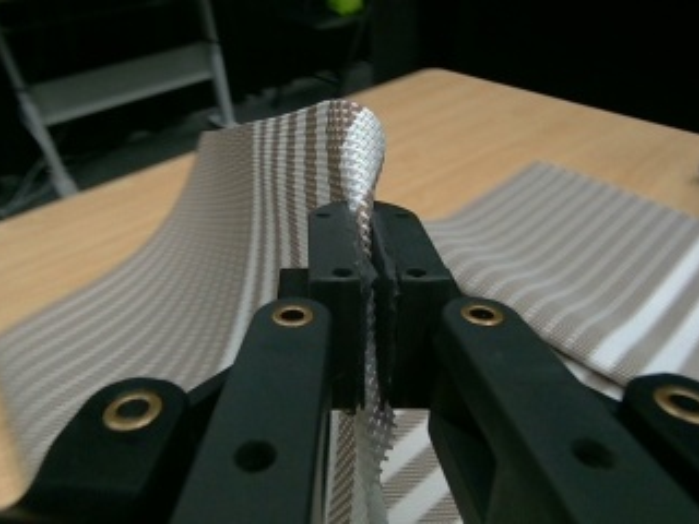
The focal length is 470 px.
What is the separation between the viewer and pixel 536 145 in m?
0.512

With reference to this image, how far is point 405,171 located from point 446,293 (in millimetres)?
397

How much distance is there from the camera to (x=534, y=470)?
0.053 meters

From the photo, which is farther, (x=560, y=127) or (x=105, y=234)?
(x=560, y=127)

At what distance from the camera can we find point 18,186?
184.8 centimetres

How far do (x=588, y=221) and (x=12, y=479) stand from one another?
416mm

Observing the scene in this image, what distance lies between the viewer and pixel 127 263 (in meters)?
0.354

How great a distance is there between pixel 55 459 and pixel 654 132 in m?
0.628

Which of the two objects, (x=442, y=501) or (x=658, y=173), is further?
(x=658, y=173)

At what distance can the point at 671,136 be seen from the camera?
1.709 feet

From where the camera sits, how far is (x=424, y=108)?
23.84 inches

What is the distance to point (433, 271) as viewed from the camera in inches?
3.47

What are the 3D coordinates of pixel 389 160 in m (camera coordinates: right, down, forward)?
(0.041, -0.105, 0.491)

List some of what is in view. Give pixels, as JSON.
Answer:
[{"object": "striped woven placemat", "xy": [237, 217]}]

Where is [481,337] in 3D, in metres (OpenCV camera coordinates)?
(0.020, 0.012, 0.073)

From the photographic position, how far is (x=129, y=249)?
37.6cm

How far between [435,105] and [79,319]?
19.15 inches

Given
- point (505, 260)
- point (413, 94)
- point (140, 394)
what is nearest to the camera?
point (140, 394)
